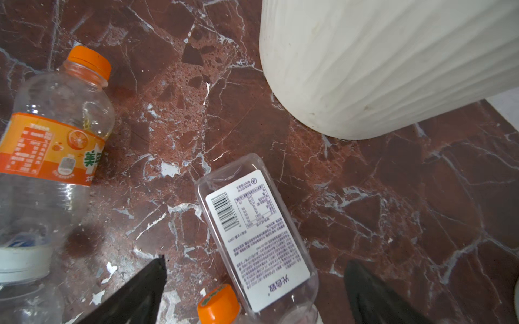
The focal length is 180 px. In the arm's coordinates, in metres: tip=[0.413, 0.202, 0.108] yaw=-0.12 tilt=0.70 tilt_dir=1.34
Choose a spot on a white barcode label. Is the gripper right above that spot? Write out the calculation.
White barcode label: pixel (269, 265)
Spot straight below the gripper: (243, 245)
Error right in the picture ~ 0.021 m
Error up in the picture ~ -0.015 m
Picture right, in the arm's axes = (cos(yaw), sin(yaw)) = (cos(-0.12), sin(-0.12)) = (0.993, -0.120)
Picture up, in the arm's axes = (-sin(yaw), cos(yaw)) = (0.120, 0.993)
Move = error right * picture right + error up * picture up = 0.021 * (0.993, -0.120) + (-0.015) * (0.120, 0.993) = (0.019, -0.017) m
Target = tip + move = (0.413, 0.202) + (0.019, -0.017) = (0.432, 0.185) m
Length of the move = sqrt(0.019**2 + (-0.017)**2) = 0.025 m
Lined up (within 0.02 m)? 0.025 >= 0.02, so no
